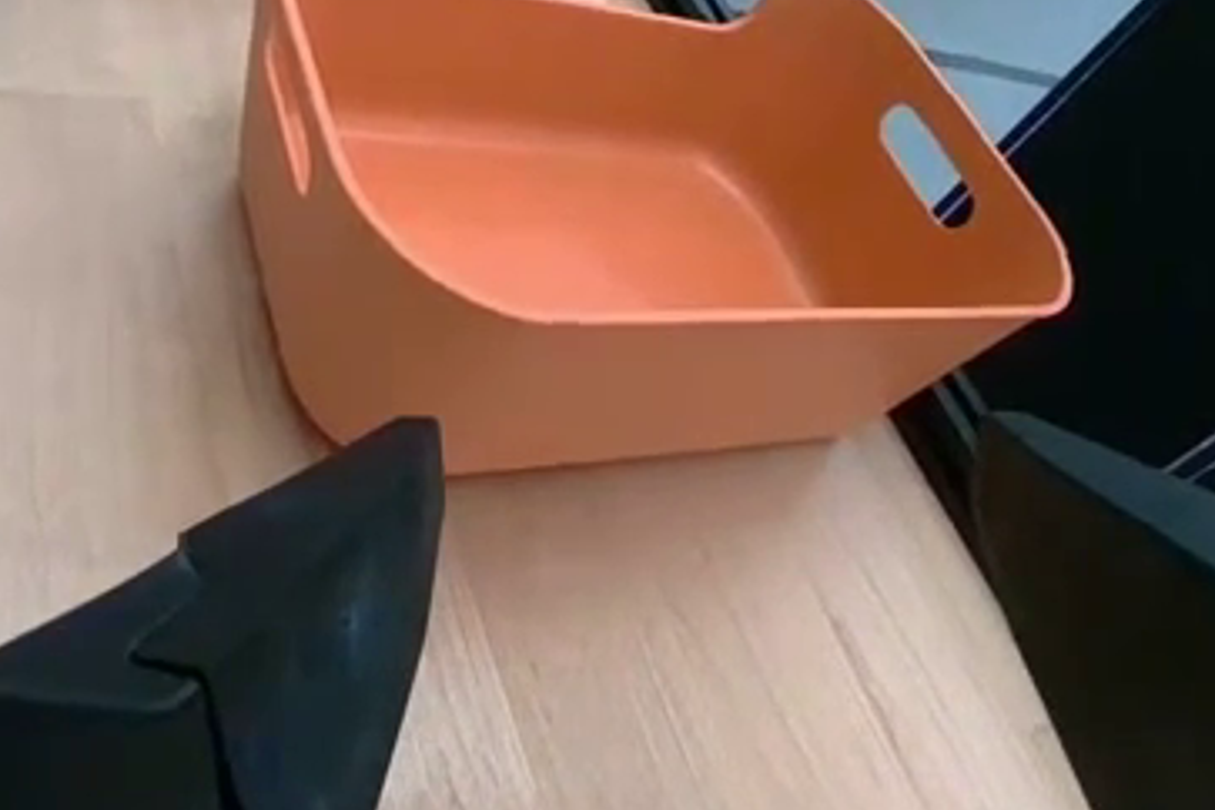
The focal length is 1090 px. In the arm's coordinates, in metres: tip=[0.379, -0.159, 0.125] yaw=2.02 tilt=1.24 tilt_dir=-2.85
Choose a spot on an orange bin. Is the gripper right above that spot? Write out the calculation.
Orange bin: pixel (607, 235)
Where the gripper would land: below the image
Error right in the image: about 0.040 m
Error up in the image: about 0.186 m
Image right, in the arm's axes = (cos(yaw), sin(yaw)) = (cos(2.02), sin(2.02)) = (-0.434, 0.901)
Image up, in the arm's axes = (-sin(yaw), cos(yaw)) = (-0.901, -0.434)
Move = error right * image right + error up * image up = 0.040 * (-0.434, 0.901) + 0.186 * (-0.901, -0.434) = (-0.185, -0.045) m
Target = tip + move = (0.379, -0.159) + (-0.185, -0.045) = (0.194, -0.204) m
Length of the move = sqrt((-0.185)^2 + (-0.045)^2) = 0.190 m
Lined up (within 0.02 m)? 0.190 >= 0.02, so no
